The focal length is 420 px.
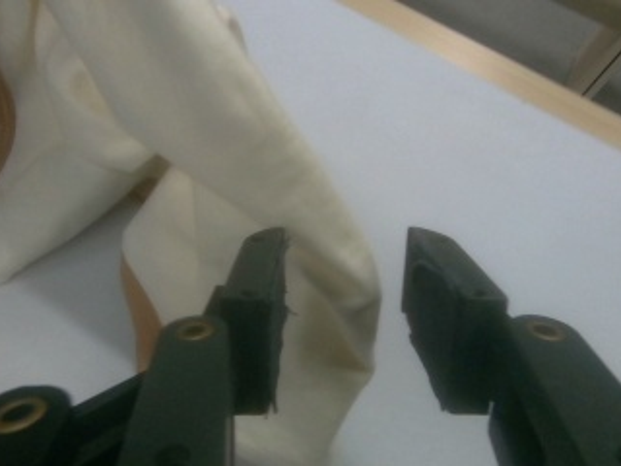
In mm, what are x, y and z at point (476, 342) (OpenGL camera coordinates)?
(28, -19, -72)

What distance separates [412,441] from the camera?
0.590 feet

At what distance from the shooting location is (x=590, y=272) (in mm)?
254

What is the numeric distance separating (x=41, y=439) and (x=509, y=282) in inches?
9.32

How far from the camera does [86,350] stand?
175 millimetres

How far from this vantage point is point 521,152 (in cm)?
30.7

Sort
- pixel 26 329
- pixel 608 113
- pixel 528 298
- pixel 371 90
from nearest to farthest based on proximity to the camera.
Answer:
pixel 26 329 < pixel 528 298 < pixel 371 90 < pixel 608 113

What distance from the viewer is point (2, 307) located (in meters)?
0.177

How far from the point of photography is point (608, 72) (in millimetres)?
1383

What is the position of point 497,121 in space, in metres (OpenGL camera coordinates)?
(0.143, 0.086, -0.323)

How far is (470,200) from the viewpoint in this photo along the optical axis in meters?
0.269

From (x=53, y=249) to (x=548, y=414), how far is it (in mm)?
207

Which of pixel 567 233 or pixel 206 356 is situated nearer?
pixel 206 356

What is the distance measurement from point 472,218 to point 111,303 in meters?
0.206

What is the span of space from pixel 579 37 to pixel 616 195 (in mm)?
2165

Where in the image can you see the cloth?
[191,117]

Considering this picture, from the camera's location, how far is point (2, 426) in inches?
2.09

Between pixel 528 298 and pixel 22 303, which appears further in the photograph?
pixel 528 298
